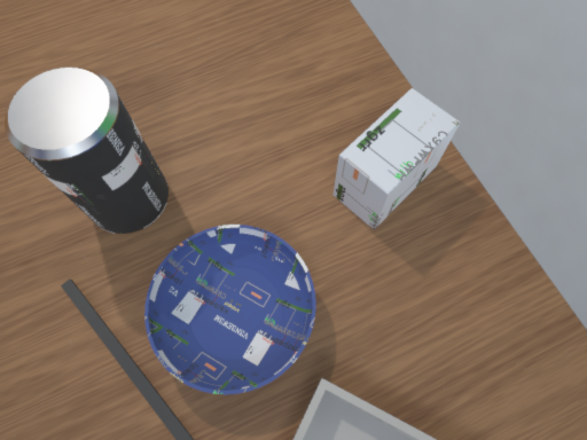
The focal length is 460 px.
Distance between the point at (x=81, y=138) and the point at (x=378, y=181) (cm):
19
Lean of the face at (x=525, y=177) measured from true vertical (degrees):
0
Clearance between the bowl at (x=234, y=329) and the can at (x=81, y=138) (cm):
4
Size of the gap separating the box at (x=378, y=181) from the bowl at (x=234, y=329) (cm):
6
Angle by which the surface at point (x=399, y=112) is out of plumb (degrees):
90
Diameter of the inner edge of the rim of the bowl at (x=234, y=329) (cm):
11
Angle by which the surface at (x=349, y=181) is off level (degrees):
90
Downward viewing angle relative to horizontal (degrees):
67
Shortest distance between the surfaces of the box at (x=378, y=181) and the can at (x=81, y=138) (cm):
13
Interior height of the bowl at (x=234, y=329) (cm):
3
